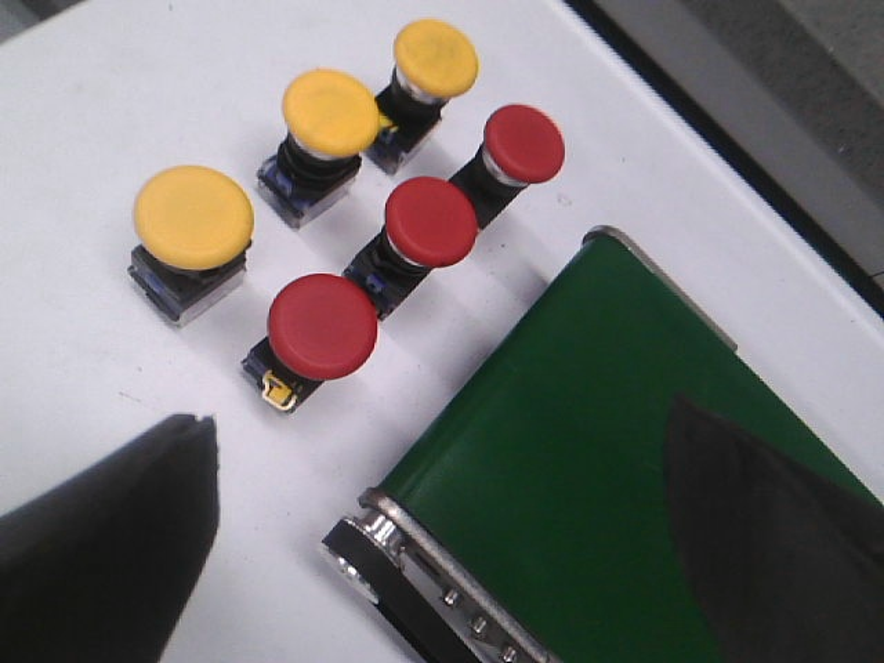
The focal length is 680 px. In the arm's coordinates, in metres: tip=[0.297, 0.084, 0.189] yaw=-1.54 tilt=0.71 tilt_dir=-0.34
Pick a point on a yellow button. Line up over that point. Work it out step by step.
Yellow button: pixel (195, 217)
Where the gripper would land: (291, 500)
Error right in the picture ≈ -0.050 m
Error up in the picture ≈ 0.092 m
Picture right, in the arm's axes = (cos(yaw), sin(yaw)) = (cos(-1.54), sin(-1.54)) = (0.031, -1.000)
Picture up, in the arm's axes = (-sin(yaw), cos(yaw)) = (1.000, 0.031)
Move = error right · picture right + error up · picture up = -0.050 · (0.031, -1.000) + 0.092 · (1.000, 0.031) = (0.090, 0.053) m
Goal = tip + move = (0.297, 0.084) + (0.090, 0.053) = (0.387, 0.137) m
Distance to move = √(0.090² + 0.053²) = 0.104 m
Lined up before moving (within 0.02 m)? 0.104 ≥ 0.02, so no
